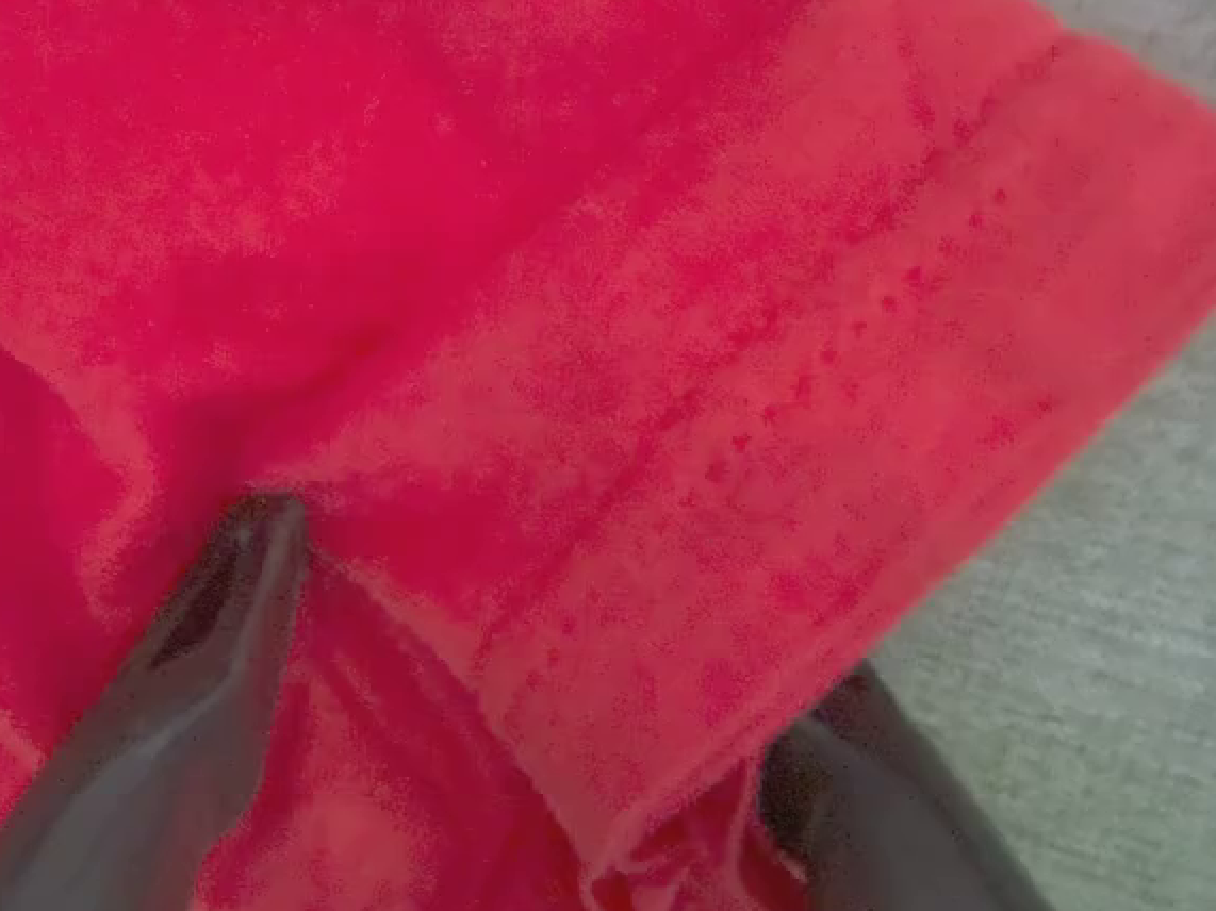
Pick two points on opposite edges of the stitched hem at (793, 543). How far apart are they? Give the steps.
Actual size ≈ 7.4 cm
Edges: (560, 821), (1176, 88)
Apparent size = √((1176 - 560)² + (821 - 88)²) = 957 px
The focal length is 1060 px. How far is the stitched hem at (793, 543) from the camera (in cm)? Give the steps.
Distance from the camera = focal length × actual size / apparent size = 1060 × 7.4 / 957 = 8.2 cm
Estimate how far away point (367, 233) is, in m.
0.093
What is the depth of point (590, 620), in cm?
8.7
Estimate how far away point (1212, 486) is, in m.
0.081
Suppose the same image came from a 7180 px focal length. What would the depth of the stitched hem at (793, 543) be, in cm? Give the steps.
Distance from the camera = focal length × actual size / apparent size = 7180 × 7.4 / 957 = 55.5 cm
